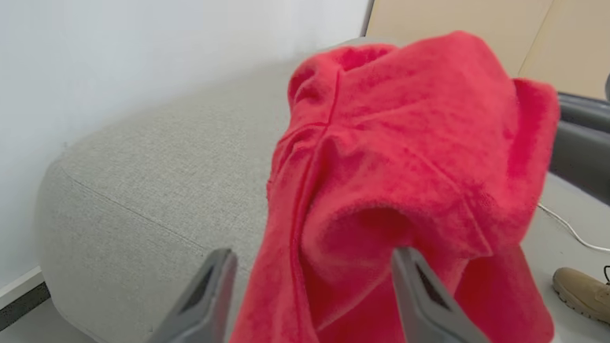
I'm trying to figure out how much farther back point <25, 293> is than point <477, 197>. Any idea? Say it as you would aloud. forty-seven centimetres
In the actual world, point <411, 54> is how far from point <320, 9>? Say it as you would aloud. one hundred fifteen centimetres
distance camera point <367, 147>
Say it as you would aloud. twelve centimetres
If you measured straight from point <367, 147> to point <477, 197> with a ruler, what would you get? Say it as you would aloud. three centimetres
